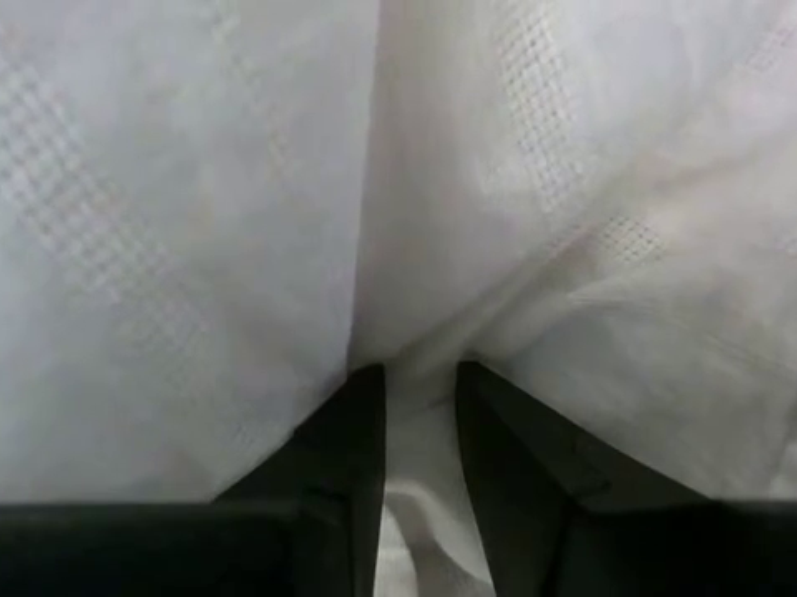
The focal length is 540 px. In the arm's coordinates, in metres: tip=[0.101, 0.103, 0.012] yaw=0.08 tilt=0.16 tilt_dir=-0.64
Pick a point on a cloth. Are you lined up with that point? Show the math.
Cloth: pixel (201, 199)
Spot straight below the gripper: (424, 391)
Error right in the picture ≈ -0.037 m
Error up in the picture ≈ 0.044 m
Picture right, in the arm's axes = (cos(yaw), sin(yaw)) = (cos(0.08), sin(0.08)) = (0.997, 0.080)
Picture up, in the arm's axes = (-sin(yaw), cos(yaw)) = (-0.080, 0.997)
Move = error right × picture right + error up × picture up = -0.037 × (0.997, 0.080) + 0.044 × (-0.080, 0.997) = (-0.040, 0.041) m
Goal = tip + move = (0.101, 0.103) + (-0.040, 0.041) = (0.061, 0.144) m
Distance to move = √((-0.040)² + 0.041²) = 0.057 m
Lined up (within 0.02 m)? 0.057 ≥ 0.02, so no
